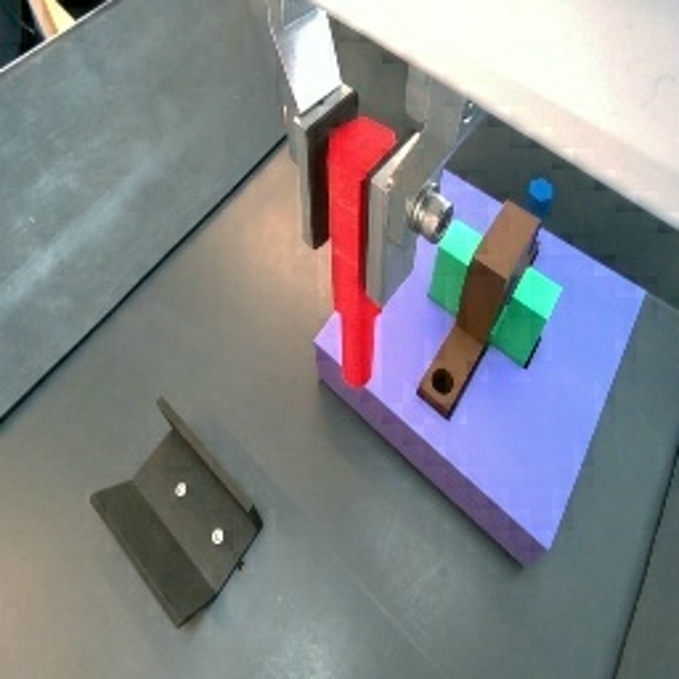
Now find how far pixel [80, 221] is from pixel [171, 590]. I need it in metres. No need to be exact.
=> It's about 0.32 m.
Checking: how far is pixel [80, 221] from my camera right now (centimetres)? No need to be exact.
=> Roughly 46 cm.
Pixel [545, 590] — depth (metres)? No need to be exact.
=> The camera is 0.34 m from pixel [545, 590].
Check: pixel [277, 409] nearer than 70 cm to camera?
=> yep
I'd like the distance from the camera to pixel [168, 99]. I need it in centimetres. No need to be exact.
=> Depth: 51 cm.
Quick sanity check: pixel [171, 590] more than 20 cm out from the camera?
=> yep
